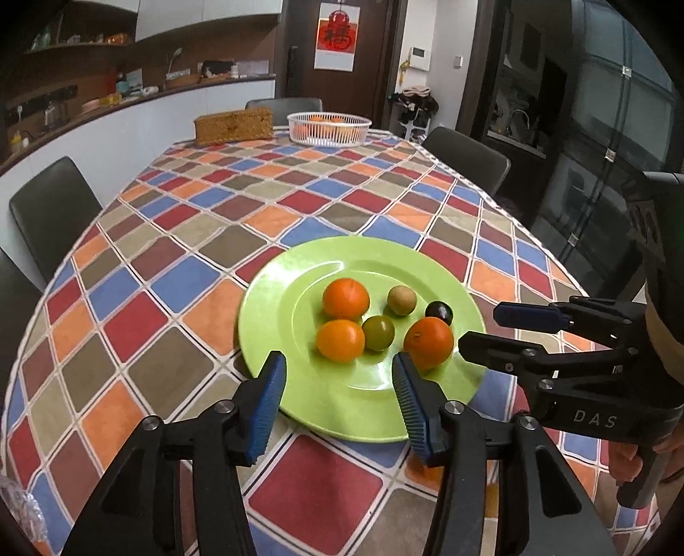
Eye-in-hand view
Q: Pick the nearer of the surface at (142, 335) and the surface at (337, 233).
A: The surface at (142, 335) is closer.
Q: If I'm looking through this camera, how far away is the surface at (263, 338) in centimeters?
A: Close to 19.7 cm.
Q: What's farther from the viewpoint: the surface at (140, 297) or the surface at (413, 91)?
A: The surface at (413, 91), it's more distant.
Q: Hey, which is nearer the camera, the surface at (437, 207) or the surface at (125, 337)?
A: The surface at (125, 337) is nearer the lens.
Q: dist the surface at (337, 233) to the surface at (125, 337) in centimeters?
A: About 28.2 cm.
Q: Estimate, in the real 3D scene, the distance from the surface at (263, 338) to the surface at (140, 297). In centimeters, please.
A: I get 16.6 cm.
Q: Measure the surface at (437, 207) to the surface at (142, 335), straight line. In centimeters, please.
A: About 48.2 cm.
